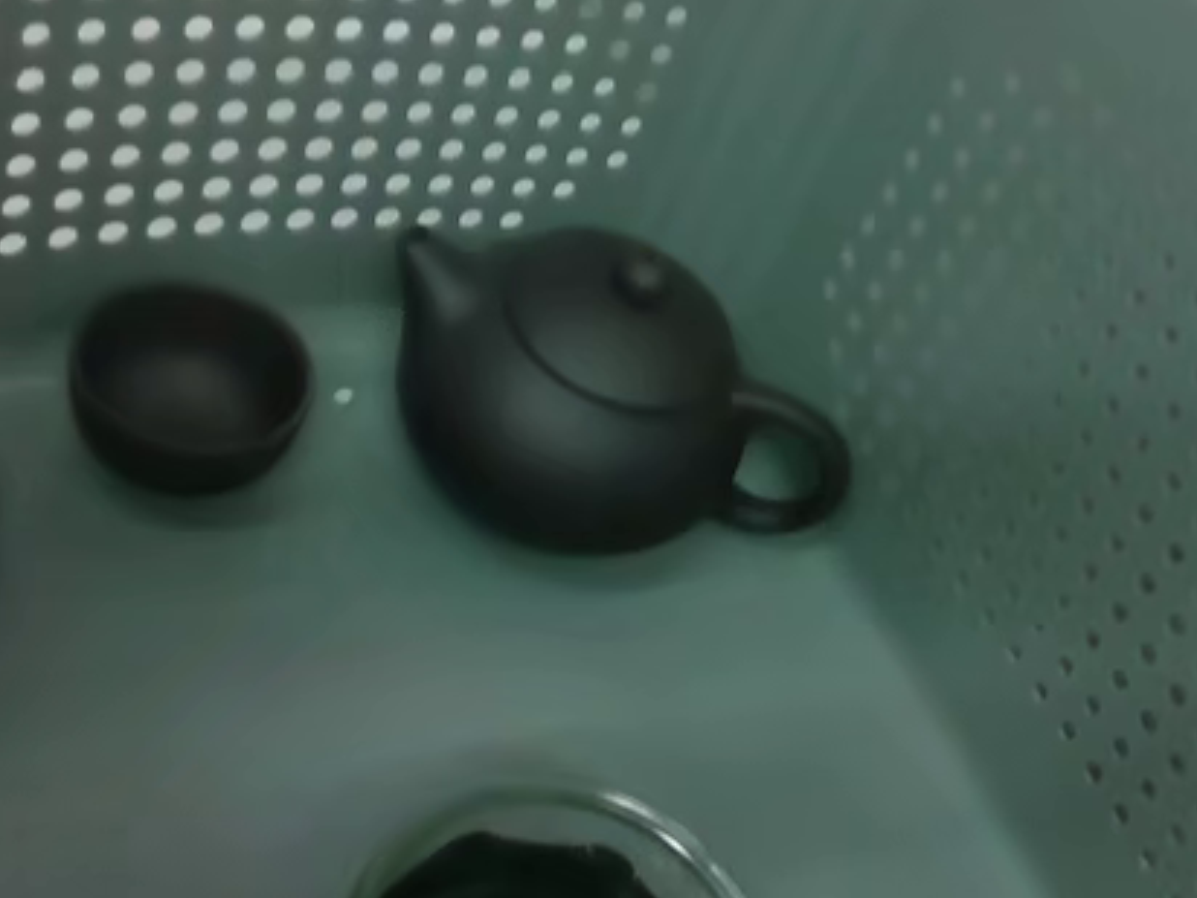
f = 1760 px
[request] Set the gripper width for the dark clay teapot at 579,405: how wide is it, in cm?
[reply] The dark clay teapot at 579,405: about 9.1 cm.
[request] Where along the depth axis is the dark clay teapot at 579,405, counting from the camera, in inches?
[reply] It's 15.1 in away.
